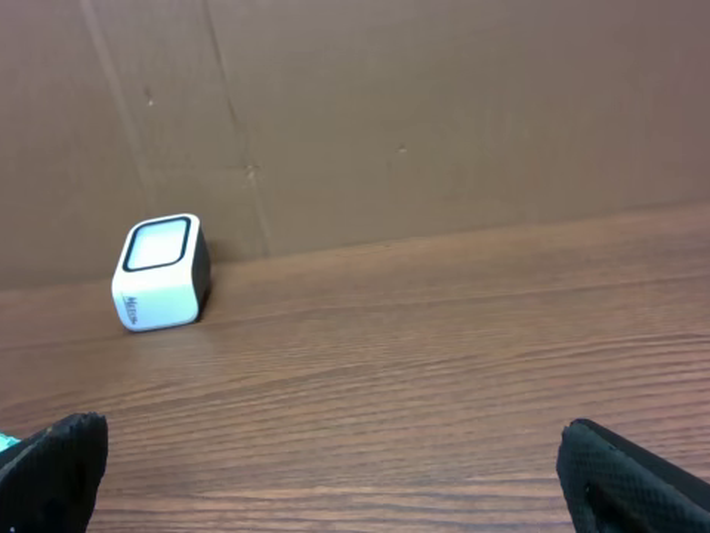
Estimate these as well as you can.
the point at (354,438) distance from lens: 33.7 centimeters.
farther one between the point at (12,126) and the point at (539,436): The point at (12,126).
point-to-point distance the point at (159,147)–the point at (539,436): 52.9 centimeters.
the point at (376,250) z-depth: 60.9 centimeters.
